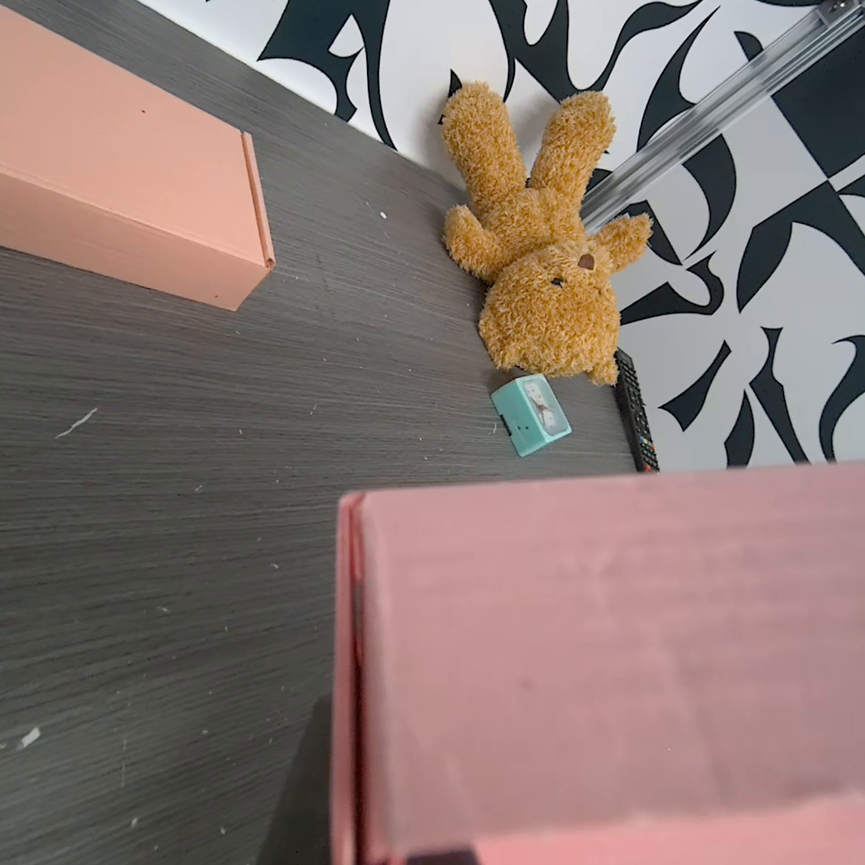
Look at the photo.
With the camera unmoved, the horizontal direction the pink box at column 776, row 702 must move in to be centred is left.
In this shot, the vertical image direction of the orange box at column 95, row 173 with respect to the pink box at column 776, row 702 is up.
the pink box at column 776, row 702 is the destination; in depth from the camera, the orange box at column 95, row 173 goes closer
